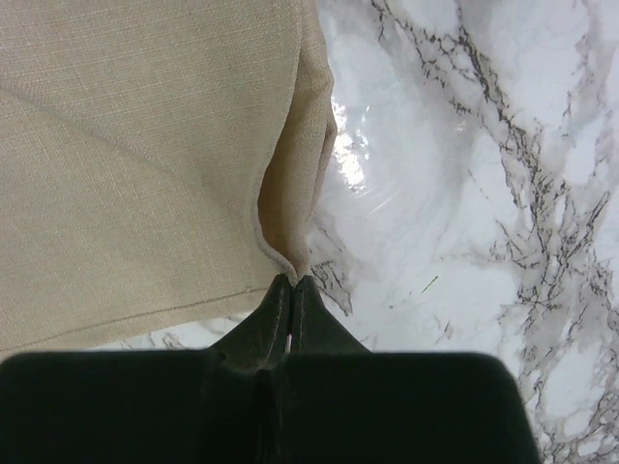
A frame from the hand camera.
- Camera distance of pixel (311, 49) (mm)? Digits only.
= 137
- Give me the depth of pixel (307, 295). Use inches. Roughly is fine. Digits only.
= 5
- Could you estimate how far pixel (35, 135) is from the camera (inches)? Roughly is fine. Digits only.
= 6
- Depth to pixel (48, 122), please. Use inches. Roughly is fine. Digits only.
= 6
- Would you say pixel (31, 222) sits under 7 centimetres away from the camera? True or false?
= false
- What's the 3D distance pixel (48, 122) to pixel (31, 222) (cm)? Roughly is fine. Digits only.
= 5
